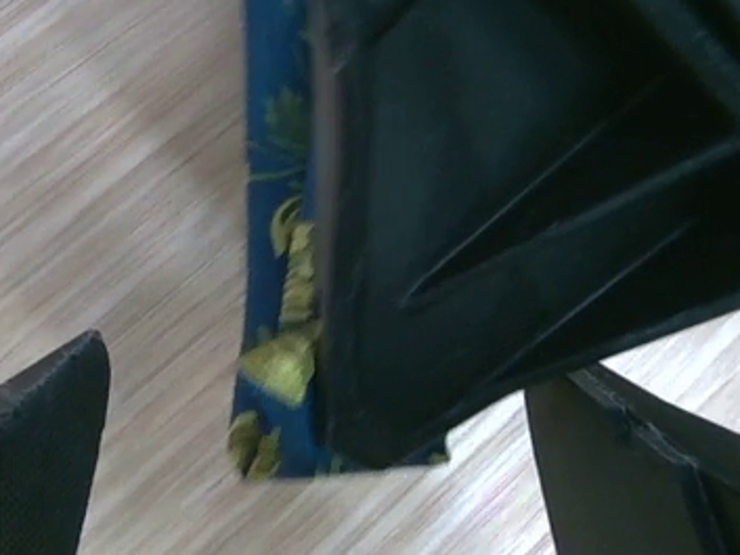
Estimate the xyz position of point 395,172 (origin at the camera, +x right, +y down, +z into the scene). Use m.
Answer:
(0.003, -0.012, 0.095)

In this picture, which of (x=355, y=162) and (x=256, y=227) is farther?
(x=256, y=227)

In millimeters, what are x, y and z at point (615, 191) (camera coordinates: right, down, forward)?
(28, -10, 94)

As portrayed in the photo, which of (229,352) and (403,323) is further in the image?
(229,352)

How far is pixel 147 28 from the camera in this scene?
7.92 inches

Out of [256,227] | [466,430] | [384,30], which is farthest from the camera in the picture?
[466,430]

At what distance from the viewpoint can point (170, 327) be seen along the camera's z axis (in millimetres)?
196

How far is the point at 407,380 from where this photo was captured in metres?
0.120

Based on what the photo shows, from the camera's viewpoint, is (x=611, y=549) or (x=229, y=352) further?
(x=229, y=352)

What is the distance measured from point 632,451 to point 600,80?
0.046m

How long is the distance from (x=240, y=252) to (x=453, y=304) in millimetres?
100

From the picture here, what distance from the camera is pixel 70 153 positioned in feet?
0.640

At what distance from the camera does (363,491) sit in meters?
0.202

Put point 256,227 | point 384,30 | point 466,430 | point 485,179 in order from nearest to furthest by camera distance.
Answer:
point 384,30 < point 485,179 < point 256,227 < point 466,430

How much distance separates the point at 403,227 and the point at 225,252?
10.7cm

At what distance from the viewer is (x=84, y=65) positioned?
0.648 ft

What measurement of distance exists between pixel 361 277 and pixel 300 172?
8.9 cm

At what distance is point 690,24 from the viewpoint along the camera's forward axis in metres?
0.072

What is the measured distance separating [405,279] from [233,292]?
100 millimetres

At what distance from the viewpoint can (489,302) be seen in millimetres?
111

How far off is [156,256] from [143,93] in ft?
0.133

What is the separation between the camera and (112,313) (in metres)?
0.194

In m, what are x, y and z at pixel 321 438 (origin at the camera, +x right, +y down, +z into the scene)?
(-0.008, 0.026, 0.131)
